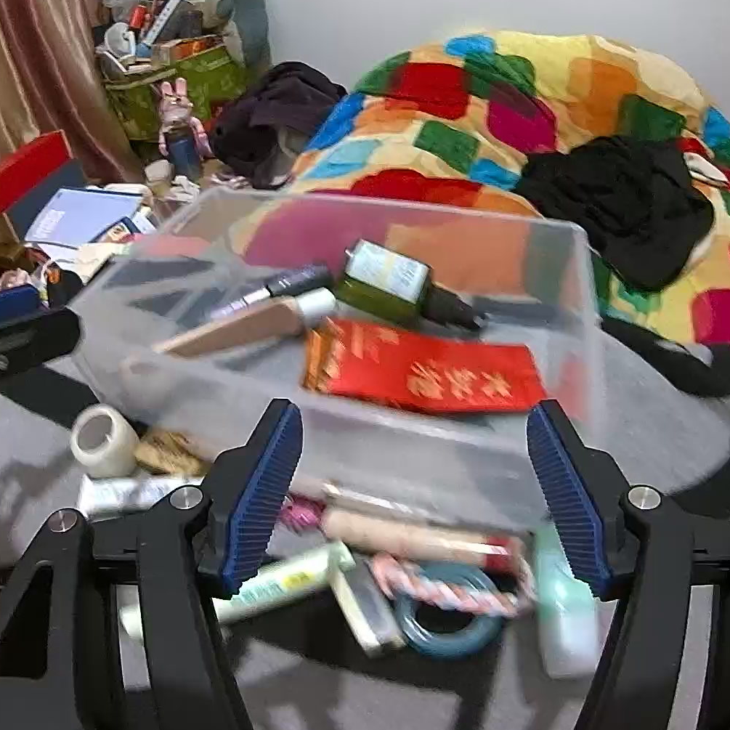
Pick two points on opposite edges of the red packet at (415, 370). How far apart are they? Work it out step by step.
Real span ≈ 13.6 cm
Endpoints: (305, 353), (545, 392)
Span in the image = √((545 - 305)² + (392 - 353)²) = 243 px
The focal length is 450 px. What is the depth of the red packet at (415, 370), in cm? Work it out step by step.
Distance from the camera = focal length · real span / span in the image = 450 · 13.6 / 243 = 25.2 cm
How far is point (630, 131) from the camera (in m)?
0.725
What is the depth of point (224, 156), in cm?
97.9
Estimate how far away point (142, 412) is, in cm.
21.2
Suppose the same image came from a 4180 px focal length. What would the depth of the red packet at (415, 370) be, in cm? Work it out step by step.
Distance from the camera = focal length · real span / span in the image = 4180 · 13.6 / 243 = 233.9 cm
